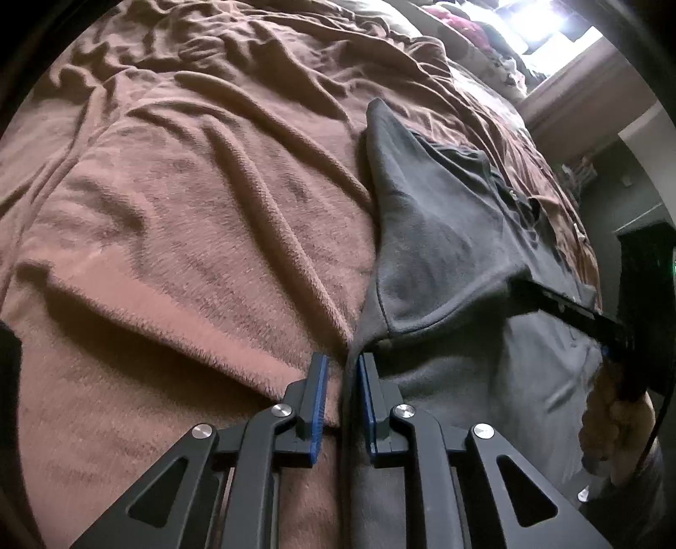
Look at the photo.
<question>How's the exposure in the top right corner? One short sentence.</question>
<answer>It's blown out by a bright light there.</answer>
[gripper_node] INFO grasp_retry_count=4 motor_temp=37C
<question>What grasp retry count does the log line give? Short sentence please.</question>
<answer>The grasp retry count is 4.</answer>
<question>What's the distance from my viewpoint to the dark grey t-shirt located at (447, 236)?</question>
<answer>about 0.184 meters</answer>
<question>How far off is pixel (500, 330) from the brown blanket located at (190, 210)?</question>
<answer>about 0.241 meters</answer>
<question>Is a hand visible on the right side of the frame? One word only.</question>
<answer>Yes</answer>
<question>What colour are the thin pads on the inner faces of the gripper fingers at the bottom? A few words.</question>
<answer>Blue</answer>
